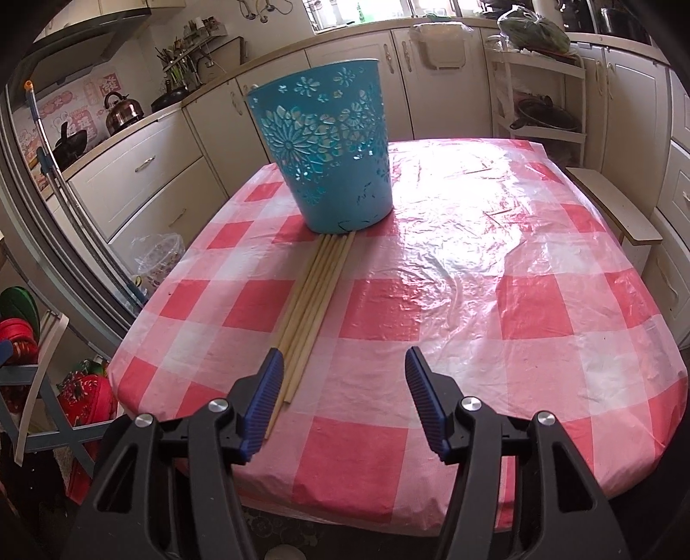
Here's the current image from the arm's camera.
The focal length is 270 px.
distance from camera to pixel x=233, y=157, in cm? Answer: Somewhere near 125.4 centimeters.
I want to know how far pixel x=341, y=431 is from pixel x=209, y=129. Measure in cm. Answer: 155.2 centimeters
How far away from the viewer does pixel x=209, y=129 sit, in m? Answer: Depth: 1.116 meters.
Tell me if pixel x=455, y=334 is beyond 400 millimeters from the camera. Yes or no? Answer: No
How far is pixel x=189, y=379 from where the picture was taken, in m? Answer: The camera is 0.182 meters from pixel x=189, y=379.
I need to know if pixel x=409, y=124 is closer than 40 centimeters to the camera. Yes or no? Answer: No
